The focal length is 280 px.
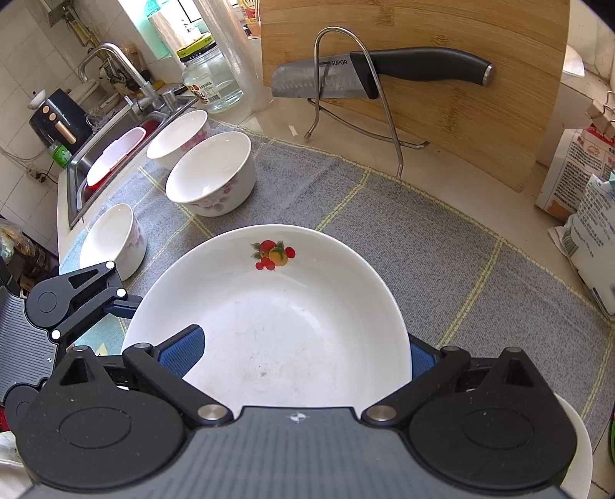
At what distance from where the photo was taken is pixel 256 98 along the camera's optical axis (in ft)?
1.332

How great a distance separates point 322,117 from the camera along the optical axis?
0.353 metres

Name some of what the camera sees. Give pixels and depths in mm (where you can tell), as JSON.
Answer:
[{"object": "wire rack", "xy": [384, 115]}, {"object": "sink", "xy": [77, 169], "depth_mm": 824}, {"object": "grey checked mat", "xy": [423, 238], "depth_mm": 227}, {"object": "knife", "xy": [384, 68], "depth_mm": 182}, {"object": "bamboo cutting board", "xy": [480, 115], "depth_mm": 157}]

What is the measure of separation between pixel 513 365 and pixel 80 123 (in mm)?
1395

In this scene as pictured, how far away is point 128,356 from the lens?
0.078 m

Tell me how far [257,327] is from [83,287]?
139mm

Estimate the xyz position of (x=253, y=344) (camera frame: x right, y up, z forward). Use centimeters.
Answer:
(-2.5, -4.5, 15.6)

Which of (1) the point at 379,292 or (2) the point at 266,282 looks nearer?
(1) the point at 379,292

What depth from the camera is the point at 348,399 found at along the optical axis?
0.404 ft

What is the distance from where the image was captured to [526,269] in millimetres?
180

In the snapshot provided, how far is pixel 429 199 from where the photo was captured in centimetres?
23.8

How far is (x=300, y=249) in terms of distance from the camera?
0.519 feet

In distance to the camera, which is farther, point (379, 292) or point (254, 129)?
point (254, 129)

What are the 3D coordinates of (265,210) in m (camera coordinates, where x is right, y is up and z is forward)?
(-0.034, 0.056, 0.298)

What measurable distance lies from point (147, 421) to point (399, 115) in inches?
10.48

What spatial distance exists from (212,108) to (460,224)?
478 mm

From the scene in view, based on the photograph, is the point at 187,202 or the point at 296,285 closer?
the point at 296,285

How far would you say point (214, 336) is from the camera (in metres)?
0.163
